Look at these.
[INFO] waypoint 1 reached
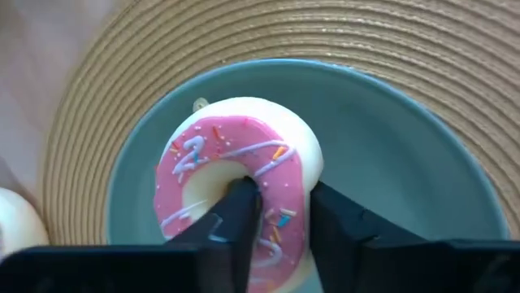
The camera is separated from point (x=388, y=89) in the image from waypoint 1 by 4.4 inches.
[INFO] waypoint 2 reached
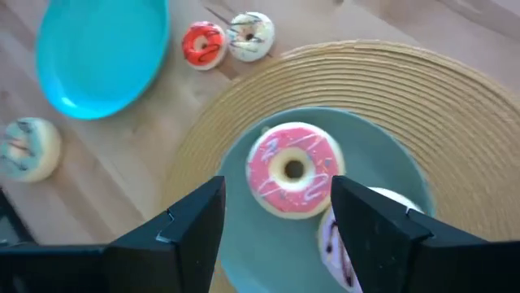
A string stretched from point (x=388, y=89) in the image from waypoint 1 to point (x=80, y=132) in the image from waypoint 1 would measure 6.9 inches.
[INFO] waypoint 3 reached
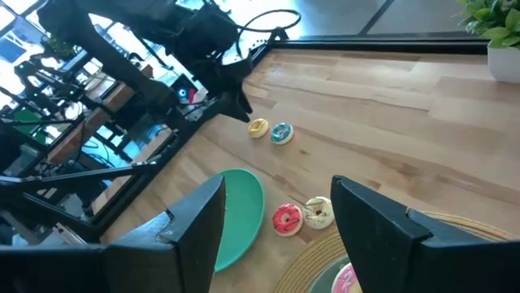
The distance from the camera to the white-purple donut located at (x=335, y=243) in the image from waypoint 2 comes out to 8.0 inches.
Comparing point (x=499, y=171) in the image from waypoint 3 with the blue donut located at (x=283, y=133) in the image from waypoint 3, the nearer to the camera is point (x=499, y=171) in the image from waypoint 3.
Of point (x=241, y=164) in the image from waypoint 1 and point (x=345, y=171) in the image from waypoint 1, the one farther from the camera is point (x=345, y=171) in the image from waypoint 1.
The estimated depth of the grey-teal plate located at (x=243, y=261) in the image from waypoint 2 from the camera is 10.1 inches.
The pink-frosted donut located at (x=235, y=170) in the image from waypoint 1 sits 3.7 inches from the camera.
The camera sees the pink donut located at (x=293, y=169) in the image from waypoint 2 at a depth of 8.9 inches.
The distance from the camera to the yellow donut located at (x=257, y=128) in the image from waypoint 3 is 23.0 inches.
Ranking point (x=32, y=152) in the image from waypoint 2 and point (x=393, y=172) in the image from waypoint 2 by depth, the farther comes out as point (x=32, y=152) in the image from waypoint 2.
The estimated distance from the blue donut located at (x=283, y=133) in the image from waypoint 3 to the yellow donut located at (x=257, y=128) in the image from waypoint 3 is 2.9 inches.
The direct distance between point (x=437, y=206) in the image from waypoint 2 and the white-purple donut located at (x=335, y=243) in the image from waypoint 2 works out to 3.7 inches.
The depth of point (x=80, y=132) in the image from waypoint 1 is 6.4 inches.
